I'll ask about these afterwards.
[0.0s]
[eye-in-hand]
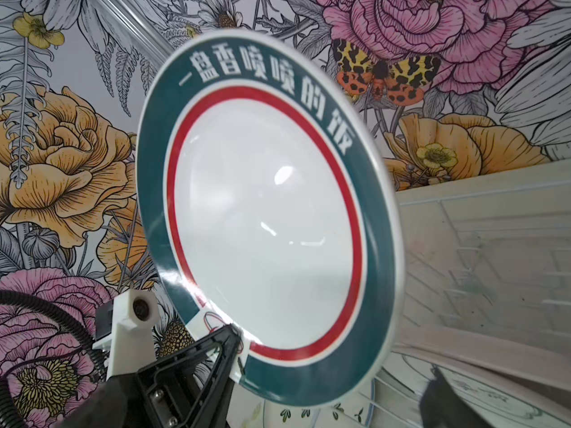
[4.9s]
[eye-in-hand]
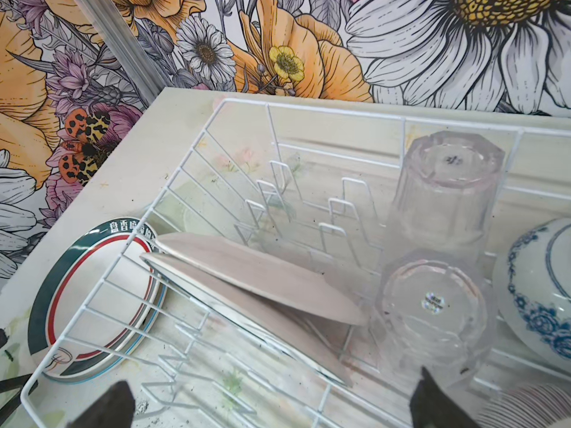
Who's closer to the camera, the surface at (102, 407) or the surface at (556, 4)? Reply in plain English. Between the surface at (556, 4) and the surface at (102, 407), the nearer to the camera turns out to be the surface at (102, 407).
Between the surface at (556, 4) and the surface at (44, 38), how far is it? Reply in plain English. The 3D distance between the surface at (44, 38) and the surface at (556, 4) comes to 70.5 cm.
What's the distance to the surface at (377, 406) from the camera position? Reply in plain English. Looking through the camera, the surface at (377, 406) is about 25.7 cm away.
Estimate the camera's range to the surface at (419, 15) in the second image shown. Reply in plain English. The camera sees the surface at (419, 15) in the second image shown at a depth of 35.8 cm.
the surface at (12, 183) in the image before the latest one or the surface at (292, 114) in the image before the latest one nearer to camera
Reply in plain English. Looking at the surface at (12, 183) in the image before the latest one and the surface at (292, 114) in the image before the latest one, the camera sits closer to the surface at (292, 114) in the image before the latest one.
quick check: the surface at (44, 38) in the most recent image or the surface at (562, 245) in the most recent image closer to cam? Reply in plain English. Of the surface at (44, 38) in the most recent image and the surface at (562, 245) in the most recent image, the one in front from the camera's view is the surface at (562, 245) in the most recent image.
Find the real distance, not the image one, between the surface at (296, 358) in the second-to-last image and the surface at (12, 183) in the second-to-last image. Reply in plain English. The actual distance between the surface at (296, 358) in the second-to-last image and the surface at (12, 183) in the second-to-last image is close to 57.9 cm.
